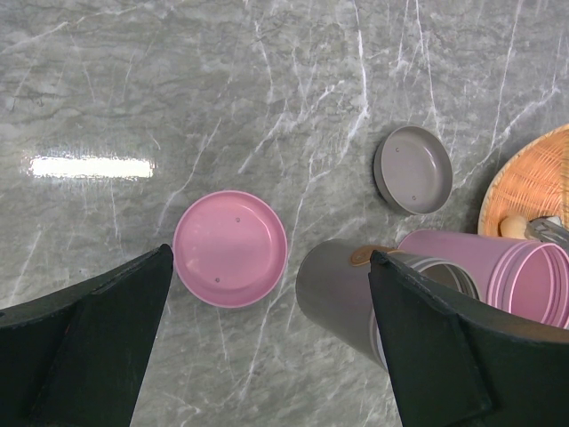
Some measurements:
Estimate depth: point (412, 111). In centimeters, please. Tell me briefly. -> 45.0 cm or so.
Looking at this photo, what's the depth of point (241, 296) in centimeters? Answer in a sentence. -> Its depth is about 34.2 cm.
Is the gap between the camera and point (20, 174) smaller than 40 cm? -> Yes
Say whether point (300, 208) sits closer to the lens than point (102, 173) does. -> No
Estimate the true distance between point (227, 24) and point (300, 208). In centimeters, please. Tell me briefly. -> roughly 20.5 cm
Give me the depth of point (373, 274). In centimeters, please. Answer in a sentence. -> It's 14.4 cm away.
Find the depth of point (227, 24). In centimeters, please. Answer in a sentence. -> The depth is 35.0 cm.
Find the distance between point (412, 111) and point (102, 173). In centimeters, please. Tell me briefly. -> Somewhere around 37.1 cm.
